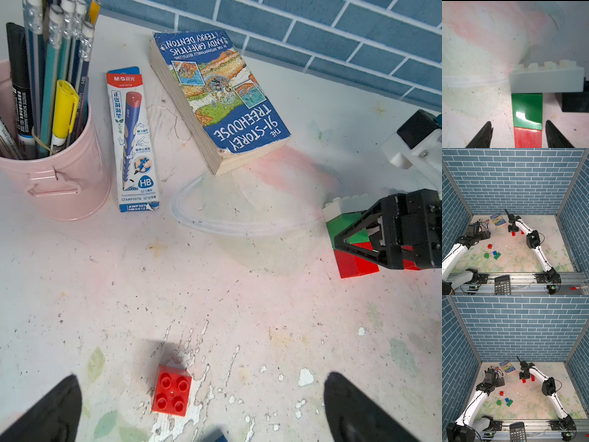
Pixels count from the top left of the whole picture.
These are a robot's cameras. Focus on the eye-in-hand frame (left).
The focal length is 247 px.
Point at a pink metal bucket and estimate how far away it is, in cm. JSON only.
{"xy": [55, 180], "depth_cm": 20.7}
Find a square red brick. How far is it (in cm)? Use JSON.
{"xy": [171, 390], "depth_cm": 23.1}
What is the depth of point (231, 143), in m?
0.32
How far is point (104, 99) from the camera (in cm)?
34.6
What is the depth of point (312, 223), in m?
0.36
